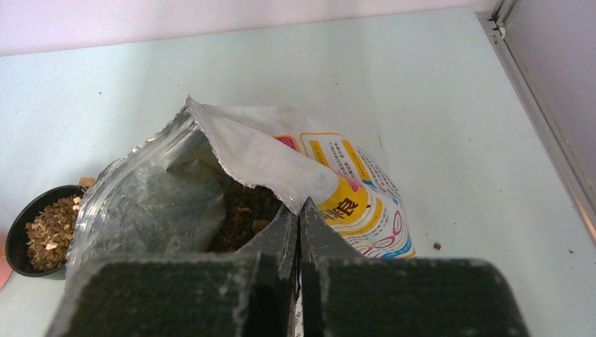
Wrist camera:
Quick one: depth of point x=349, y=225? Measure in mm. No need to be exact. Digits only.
181

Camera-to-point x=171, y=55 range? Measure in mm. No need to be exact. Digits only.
638

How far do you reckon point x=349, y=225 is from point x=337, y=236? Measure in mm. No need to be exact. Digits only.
89

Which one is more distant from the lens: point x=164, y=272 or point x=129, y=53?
point x=129, y=53

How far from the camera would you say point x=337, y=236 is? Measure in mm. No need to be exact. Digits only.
95

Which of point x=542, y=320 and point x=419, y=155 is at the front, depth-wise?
point x=542, y=320

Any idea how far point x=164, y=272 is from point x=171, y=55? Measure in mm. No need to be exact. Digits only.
704

